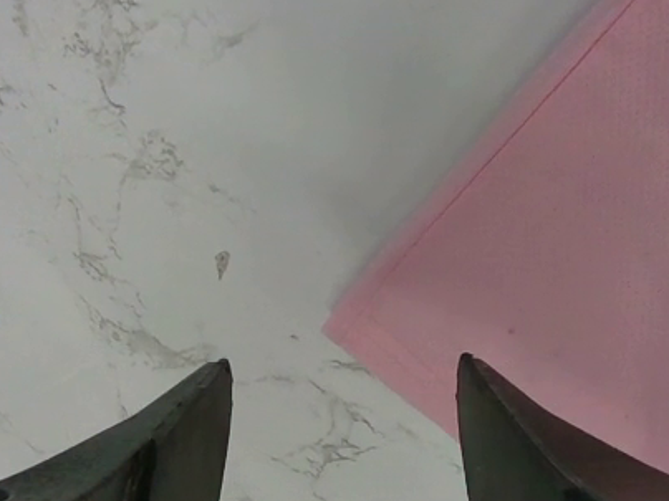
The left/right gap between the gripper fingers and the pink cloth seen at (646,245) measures 7.5 cm right.
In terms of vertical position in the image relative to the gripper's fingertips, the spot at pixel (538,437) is further down.
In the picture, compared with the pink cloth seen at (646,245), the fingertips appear lower.
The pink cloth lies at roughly 16.0 cm from the camera.
